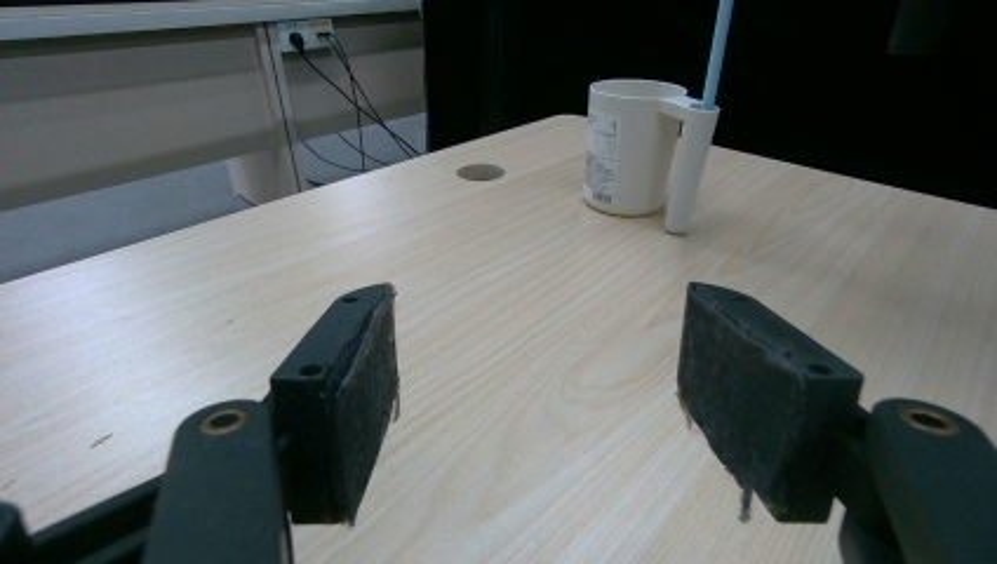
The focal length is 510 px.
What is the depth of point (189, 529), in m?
0.050
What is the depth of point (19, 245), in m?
1.639
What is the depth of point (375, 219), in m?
0.423
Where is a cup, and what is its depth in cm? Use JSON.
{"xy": [652, 125], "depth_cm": 37.9}
